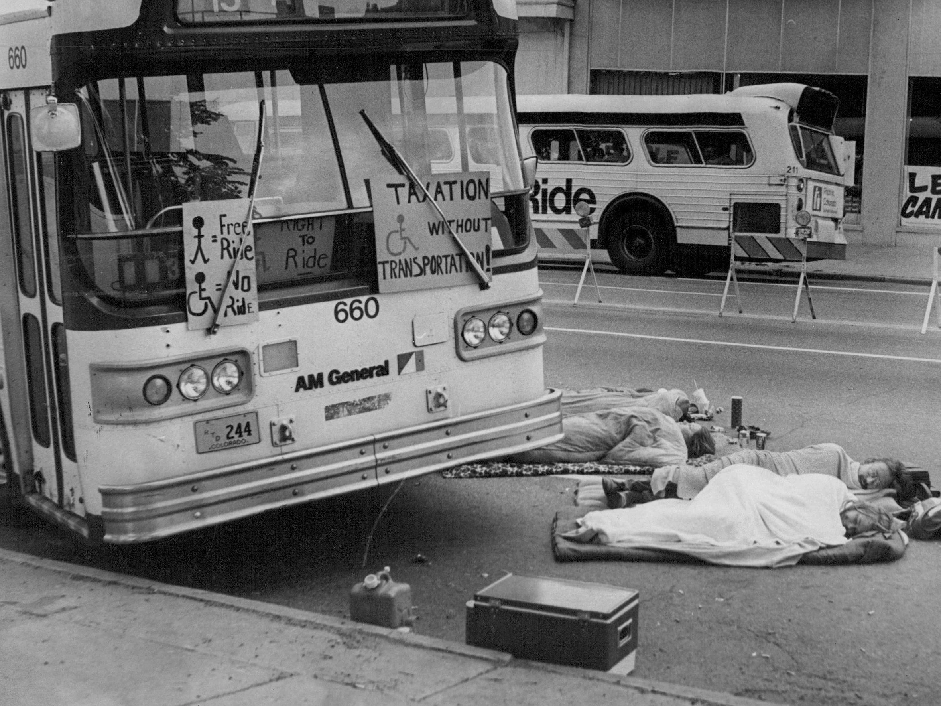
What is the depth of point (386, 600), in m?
5.81
